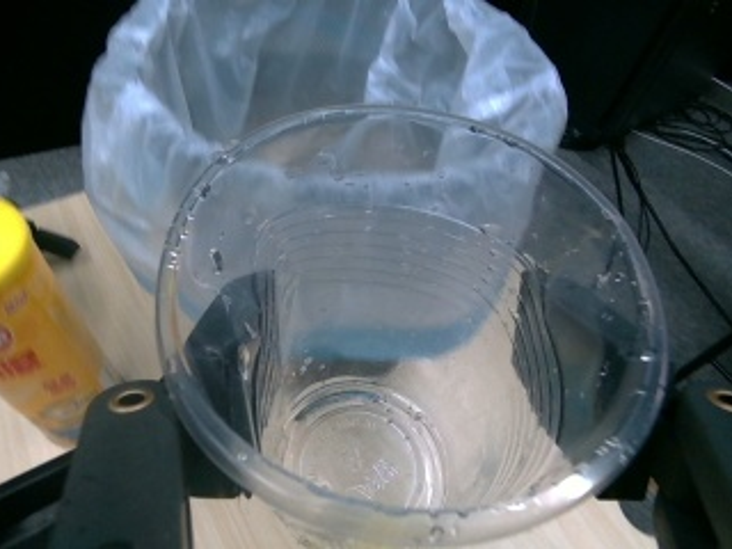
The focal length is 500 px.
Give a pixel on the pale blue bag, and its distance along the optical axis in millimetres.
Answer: 325,69, 384 mm
